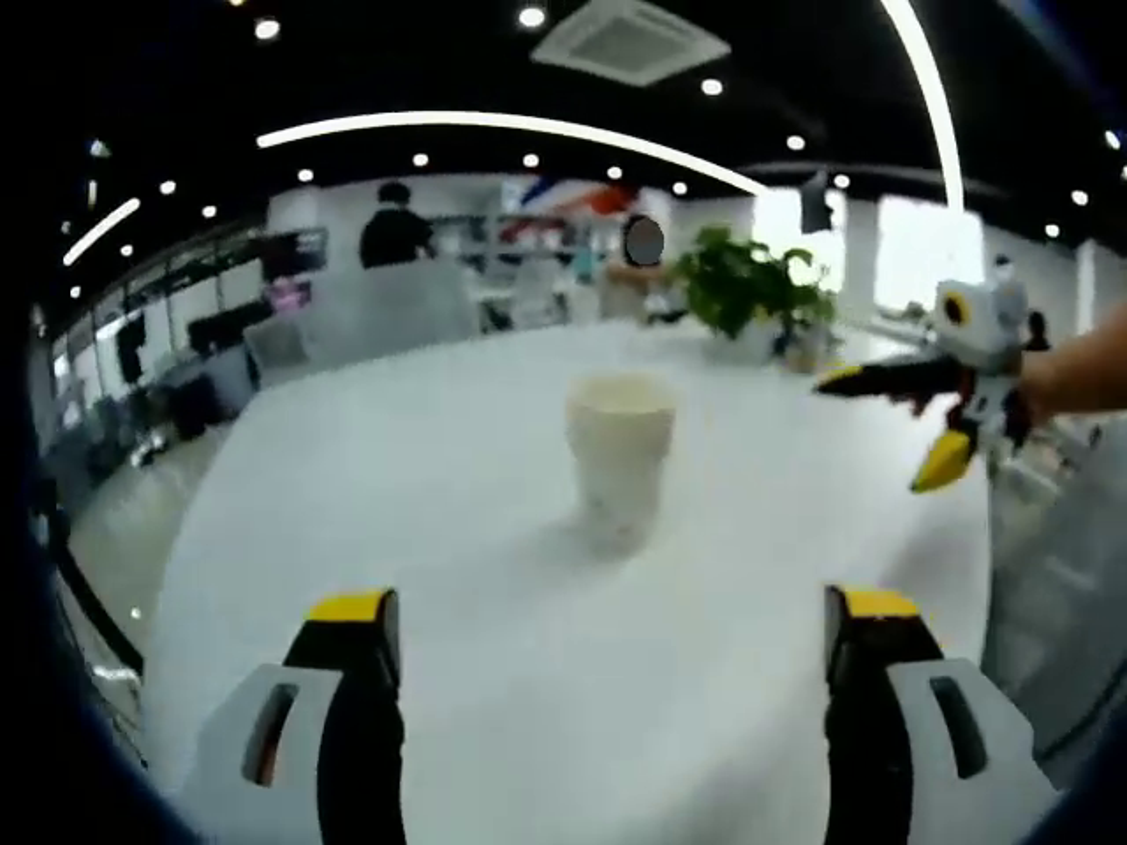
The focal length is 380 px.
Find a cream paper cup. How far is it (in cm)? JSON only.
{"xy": [617, 449], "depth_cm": 22.4}
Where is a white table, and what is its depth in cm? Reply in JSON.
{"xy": [439, 458], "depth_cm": 39.3}
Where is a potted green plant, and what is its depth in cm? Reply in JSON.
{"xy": [758, 291], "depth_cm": 68.9}
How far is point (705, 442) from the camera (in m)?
0.432
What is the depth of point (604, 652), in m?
0.190
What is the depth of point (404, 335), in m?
0.934
